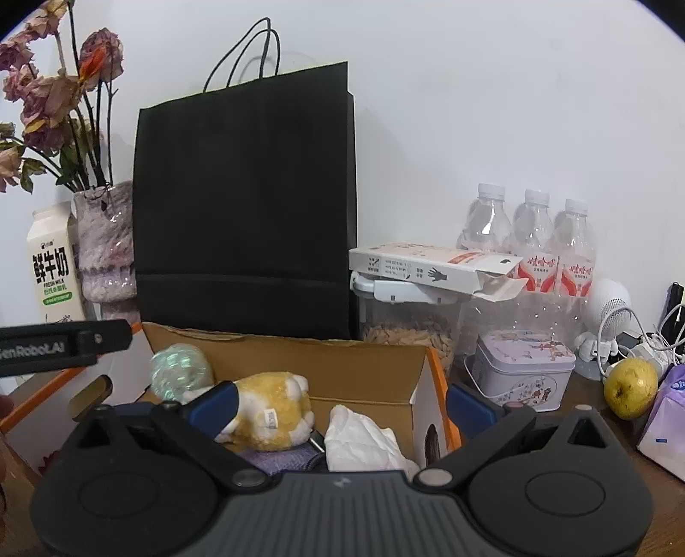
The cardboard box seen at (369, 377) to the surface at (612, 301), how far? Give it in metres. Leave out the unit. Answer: 0.322
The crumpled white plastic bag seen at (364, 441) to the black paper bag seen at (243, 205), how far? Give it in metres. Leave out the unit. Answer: 0.224
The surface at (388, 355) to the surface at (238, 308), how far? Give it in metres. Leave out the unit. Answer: 0.153
